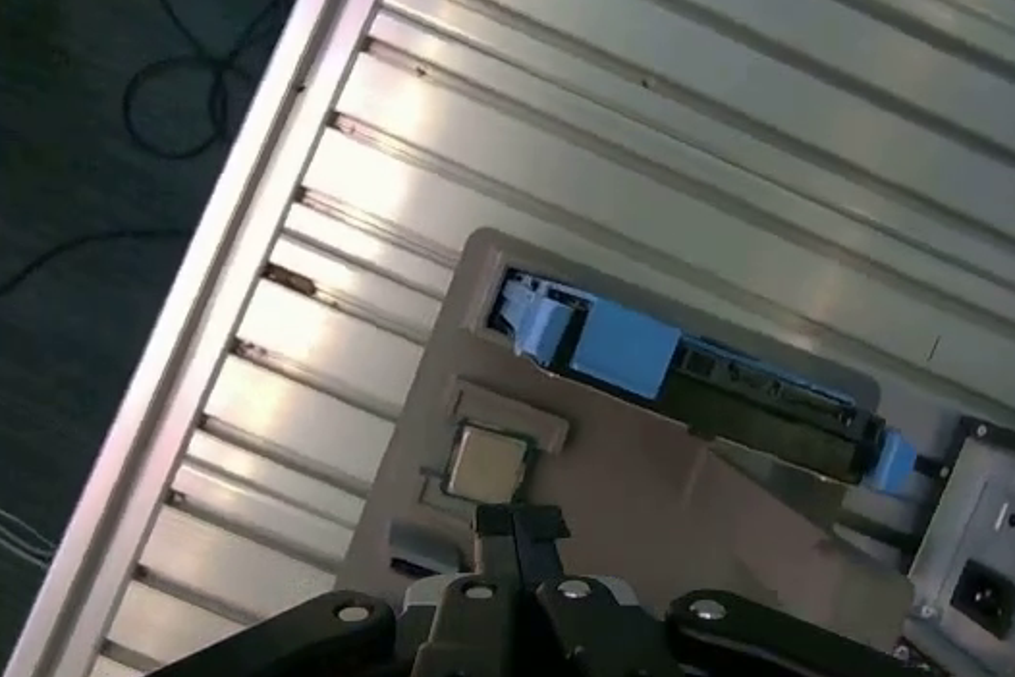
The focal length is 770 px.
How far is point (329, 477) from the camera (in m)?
0.37
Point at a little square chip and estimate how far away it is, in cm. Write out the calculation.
Pixel: (487, 463)
Opposite edges: (476, 503), (497, 432)
Size in the image = sqrt((497 - 476)**2 + (503 - 432)**2) = 74 px
Physical size ~ 3.4 cm
Depth = focal length * physical size / size in the image = 770 * 3.4 / 74 = 35.4 cm
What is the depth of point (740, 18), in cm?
37.6
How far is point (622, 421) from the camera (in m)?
0.36
